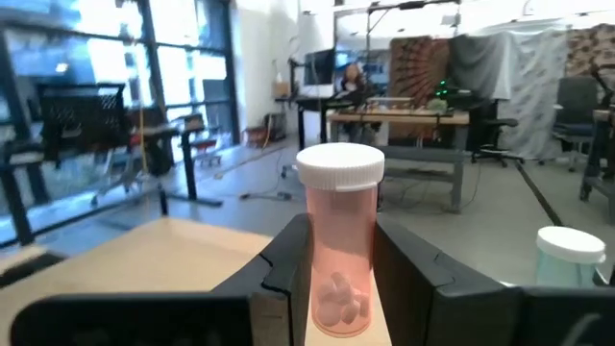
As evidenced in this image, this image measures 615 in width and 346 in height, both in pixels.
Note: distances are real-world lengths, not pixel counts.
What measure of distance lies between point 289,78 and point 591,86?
3569mm

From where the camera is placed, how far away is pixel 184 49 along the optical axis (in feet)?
14.467

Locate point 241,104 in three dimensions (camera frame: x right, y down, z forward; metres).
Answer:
(-1.212, -1.152, 5.223)

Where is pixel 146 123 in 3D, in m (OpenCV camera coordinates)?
(-1.388, -0.409, 2.564)

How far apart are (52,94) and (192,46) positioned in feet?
10.585

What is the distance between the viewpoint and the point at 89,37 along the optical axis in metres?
3.332

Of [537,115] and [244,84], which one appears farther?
[244,84]

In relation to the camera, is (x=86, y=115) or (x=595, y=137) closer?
(x=86, y=115)

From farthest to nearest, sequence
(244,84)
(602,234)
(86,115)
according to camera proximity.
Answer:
(244,84), (602,234), (86,115)

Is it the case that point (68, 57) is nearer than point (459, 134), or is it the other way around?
point (459, 134)

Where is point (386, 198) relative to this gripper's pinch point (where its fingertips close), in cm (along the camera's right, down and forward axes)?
(69.2, 22.8, 288.9)

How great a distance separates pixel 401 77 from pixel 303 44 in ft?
5.645

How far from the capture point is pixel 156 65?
13.284 ft

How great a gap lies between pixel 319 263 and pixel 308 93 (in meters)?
3.474

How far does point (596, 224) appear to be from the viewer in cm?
243.4

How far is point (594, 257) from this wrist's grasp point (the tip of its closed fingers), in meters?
0.131

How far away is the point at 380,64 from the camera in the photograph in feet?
15.030

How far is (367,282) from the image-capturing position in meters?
0.109

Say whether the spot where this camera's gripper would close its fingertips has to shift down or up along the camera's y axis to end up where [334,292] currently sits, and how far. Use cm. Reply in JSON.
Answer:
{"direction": "down", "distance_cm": 2.2}

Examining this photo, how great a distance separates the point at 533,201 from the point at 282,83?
9.451 ft

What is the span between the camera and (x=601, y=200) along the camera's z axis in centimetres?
289.2

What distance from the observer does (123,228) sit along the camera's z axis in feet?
8.360

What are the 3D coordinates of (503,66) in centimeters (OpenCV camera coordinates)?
(242.0, -135.7, 394.6)

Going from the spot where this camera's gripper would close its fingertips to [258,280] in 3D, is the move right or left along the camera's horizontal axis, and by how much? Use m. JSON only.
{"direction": "left", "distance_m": 0.022}

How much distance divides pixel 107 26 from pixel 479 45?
178.19 inches

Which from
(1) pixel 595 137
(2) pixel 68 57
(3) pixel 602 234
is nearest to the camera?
(3) pixel 602 234

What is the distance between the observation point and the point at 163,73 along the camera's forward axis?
4.157m
